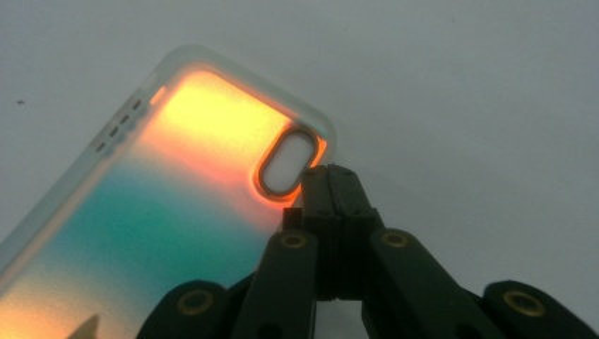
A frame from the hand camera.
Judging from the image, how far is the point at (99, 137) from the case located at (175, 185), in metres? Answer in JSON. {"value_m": 0.034}
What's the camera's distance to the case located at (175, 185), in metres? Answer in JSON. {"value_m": 0.115}
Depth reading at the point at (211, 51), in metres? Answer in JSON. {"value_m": 0.128}
